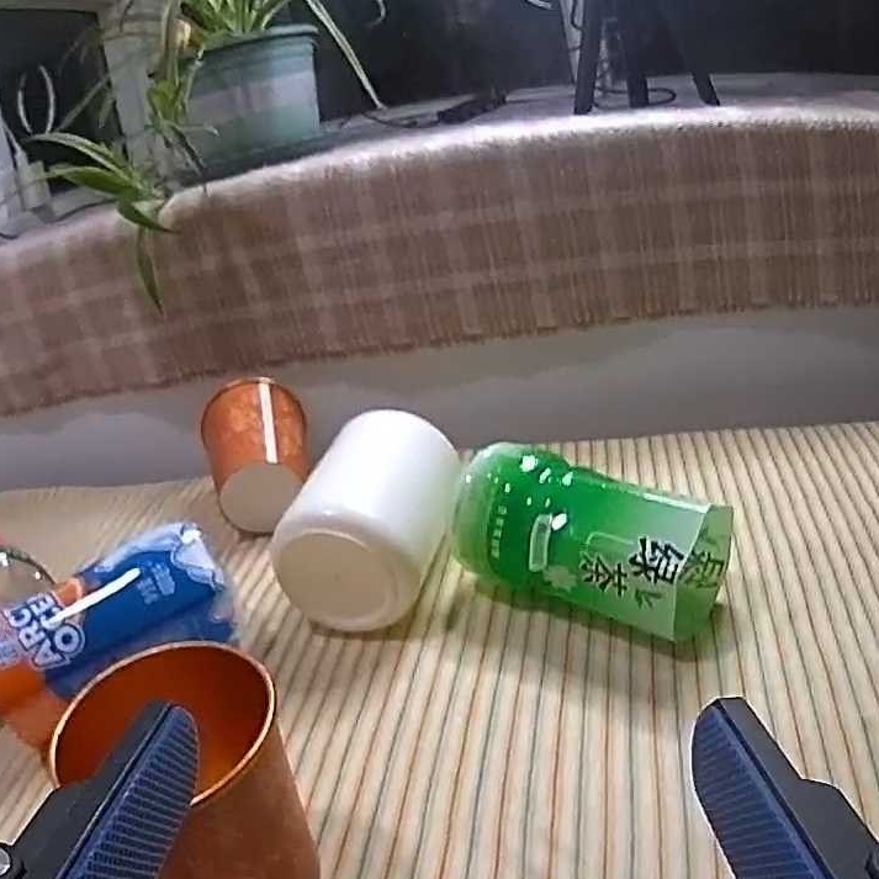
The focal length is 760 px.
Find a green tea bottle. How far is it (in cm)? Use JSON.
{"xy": [620, 549], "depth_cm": 29.4}
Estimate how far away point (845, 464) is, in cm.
40.1
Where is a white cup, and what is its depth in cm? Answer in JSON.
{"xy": [353, 549], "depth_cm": 32.0}
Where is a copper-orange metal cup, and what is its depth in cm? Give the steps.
Pixel: (250, 427)
Edges: (209, 465), (306, 445)
Apparent size = √((306 − 209)² + (465 − 445)²) = 99 px
Actual size ≈ 5.8 cm
Distance = focal length × actual size / apparent size = 760 × 5.8 / 99 = 44.5 cm
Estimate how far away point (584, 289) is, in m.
0.467
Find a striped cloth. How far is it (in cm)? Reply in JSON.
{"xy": [511, 227], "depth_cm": 45.1}
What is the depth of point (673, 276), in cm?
45.5
